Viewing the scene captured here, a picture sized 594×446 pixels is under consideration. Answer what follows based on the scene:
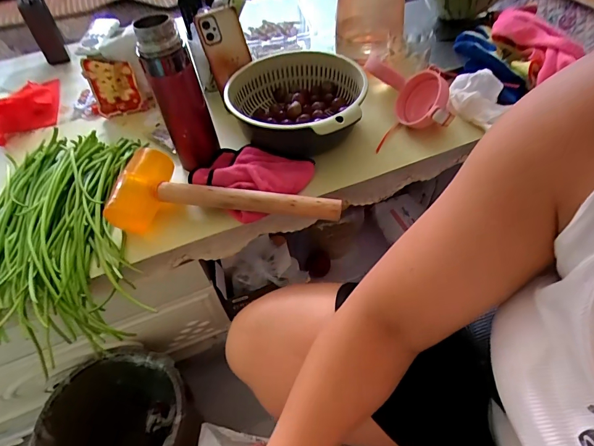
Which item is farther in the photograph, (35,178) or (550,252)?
(35,178)

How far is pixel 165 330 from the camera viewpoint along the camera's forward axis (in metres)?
0.691

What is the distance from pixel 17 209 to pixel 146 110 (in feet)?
0.972

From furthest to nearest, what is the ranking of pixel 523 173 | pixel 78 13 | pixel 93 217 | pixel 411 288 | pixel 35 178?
pixel 78 13 > pixel 35 178 > pixel 93 217 > pixel 411 288 > pixel 523 173

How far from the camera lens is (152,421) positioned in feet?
2.464

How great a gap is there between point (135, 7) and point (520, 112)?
141.1 cm

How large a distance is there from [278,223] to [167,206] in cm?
15.7

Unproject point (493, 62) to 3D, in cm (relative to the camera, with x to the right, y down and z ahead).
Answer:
(37.3, -30.5, 69.8)

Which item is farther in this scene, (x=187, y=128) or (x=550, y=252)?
(x=187, y=128)

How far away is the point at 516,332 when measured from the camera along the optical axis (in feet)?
0.963

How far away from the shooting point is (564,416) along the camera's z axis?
0.835 ft

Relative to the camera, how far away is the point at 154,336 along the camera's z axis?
2.269 ft

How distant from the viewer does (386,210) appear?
88.8cm

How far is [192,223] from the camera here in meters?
0.523

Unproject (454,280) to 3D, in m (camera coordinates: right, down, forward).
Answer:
(0.126, 0.046, 0.296)

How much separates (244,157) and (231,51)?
0.224m

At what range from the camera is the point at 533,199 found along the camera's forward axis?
23.8cm

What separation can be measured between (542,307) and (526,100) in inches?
5.83

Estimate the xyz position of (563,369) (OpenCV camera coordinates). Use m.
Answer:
(0.188, 0.103, 0.260)

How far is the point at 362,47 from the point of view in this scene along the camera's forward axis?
0.825 m

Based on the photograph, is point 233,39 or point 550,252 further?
point 233,39

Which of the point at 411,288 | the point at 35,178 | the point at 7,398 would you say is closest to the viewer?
the point at 411,288

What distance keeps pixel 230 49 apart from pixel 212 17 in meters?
0.057
